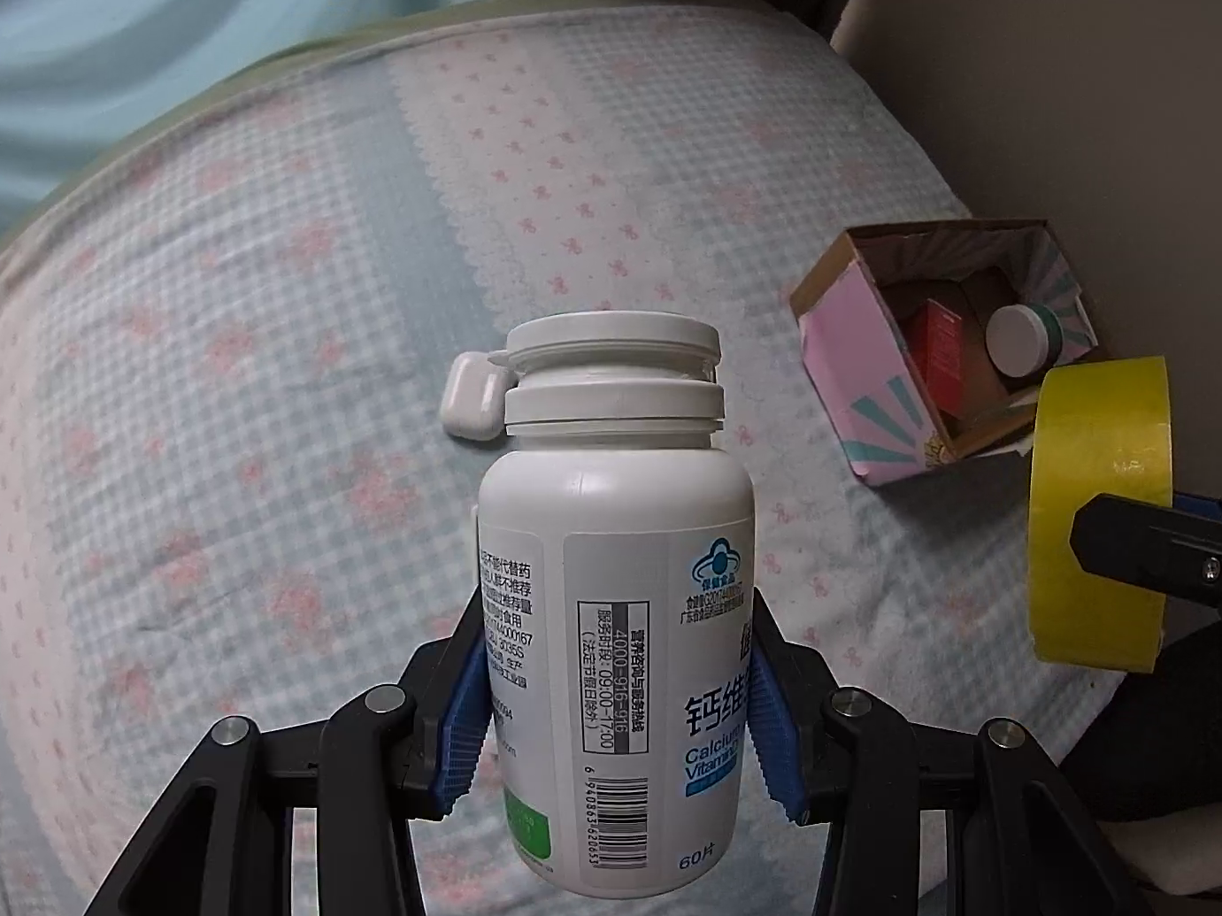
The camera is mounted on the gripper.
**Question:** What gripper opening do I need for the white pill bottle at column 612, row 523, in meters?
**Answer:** 0.044 meters

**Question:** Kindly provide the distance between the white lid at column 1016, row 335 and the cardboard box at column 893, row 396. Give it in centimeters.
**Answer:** 21.9 centimeters

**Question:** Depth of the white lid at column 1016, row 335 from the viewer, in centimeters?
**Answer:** 40.9 centimeters

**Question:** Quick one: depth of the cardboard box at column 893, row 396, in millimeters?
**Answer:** 333 millimeters

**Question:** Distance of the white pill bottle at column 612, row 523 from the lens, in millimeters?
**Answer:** 75 millimeters

